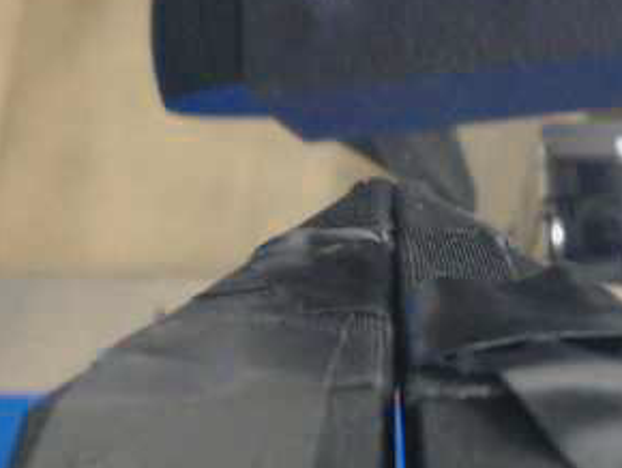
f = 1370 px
Measured from the camera, the spot at pixel x=99, y=280 is 0.33 m away.
From the lens, the spot at pixel x=16, y=123 is about 0.43 m away.
Along the camera's viewing axis, the spot at pixel x=69, y=340 is 0.36 m out.
The spot at pixel x=95, y=260 appears at a camera distance of 0.40 m.
Of the spot at pixel x=578, y=151 and the spot at pixel x=82, y=138, the lower depth value goes to the spot at pixel x=578, y=151.
